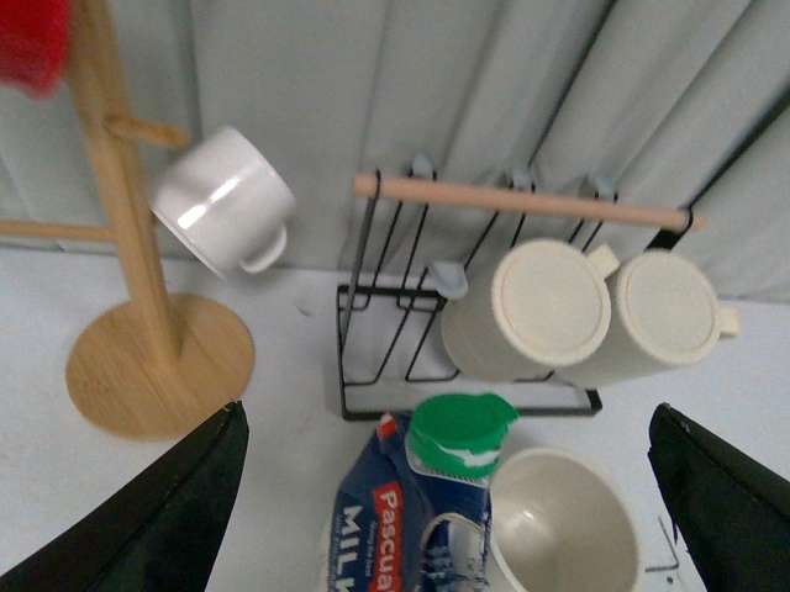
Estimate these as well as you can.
Q: The cup located at x=224, y=200 is the target. Does the green cap located at x=457, y=431 need to go farther from the camera or closer to it to reach it? Answer with one word.
A: Farther.
Q: Direction to move the cup located at x=224, y=200 so it's aligned with the gripper (right/left, image frame)?
A: Right.
Q: To put the green cap located at x=457, y=431 where the cup located at x=224, y=200 is, should it go right or left in the photo?
A: Left.
Q: For moving the cup located at x=224, y=200 to the green cap located at x=457, y=431, state the direction in the image: up or down.
A: Down.
